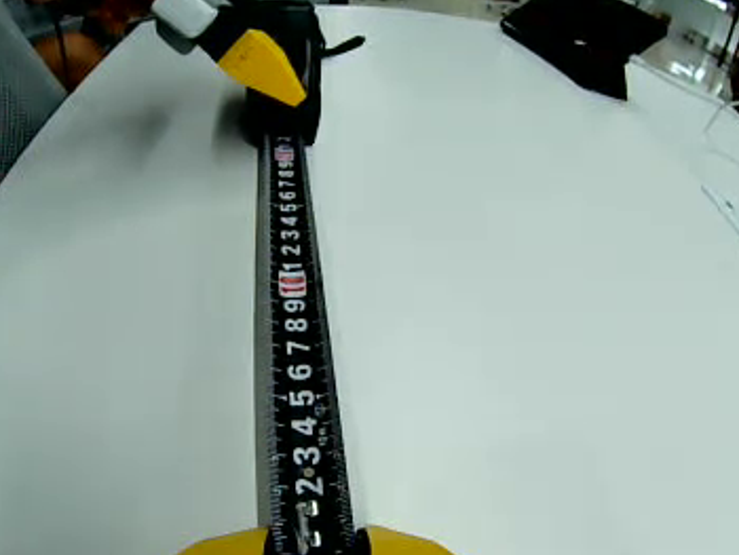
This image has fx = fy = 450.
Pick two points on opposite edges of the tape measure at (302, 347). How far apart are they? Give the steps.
Real span ≈ 2.5 cm
Opposite edges: (258, 353), (329, 344)
Apparent span = √((329 - 258)² + (353 - 344)²) = 72 px
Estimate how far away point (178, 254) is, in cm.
20.4
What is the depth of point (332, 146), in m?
0.27
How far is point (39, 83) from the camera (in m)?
0.32
